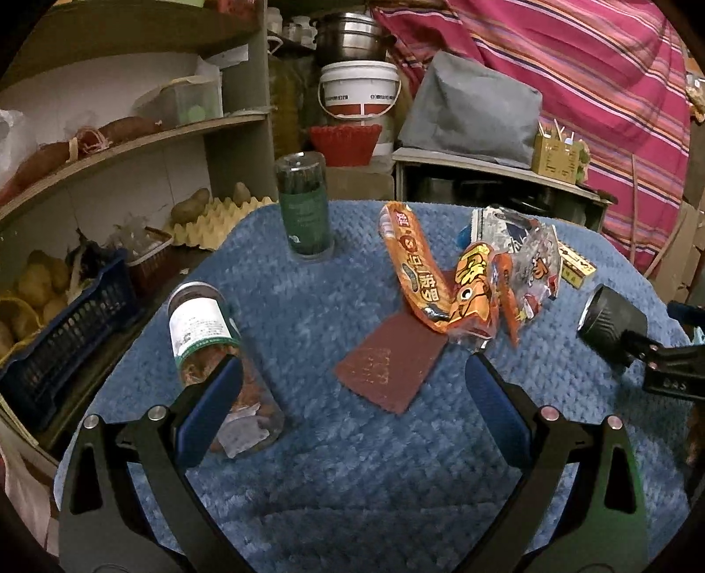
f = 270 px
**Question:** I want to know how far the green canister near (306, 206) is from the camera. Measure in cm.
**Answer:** 28.5 centimeters from the camera.

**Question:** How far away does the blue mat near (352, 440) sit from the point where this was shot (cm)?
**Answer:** 15.3 centimeters or so.

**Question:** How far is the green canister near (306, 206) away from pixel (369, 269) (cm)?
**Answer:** They're about 10.2 centimeters apart.

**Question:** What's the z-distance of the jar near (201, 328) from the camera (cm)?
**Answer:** Estimated at 16.9 centimeters.

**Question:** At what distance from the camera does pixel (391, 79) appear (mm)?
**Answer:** Pixel (391, 79) sits about 795 millimeters away.

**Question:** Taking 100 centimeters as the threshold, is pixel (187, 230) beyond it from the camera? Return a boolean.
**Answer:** False

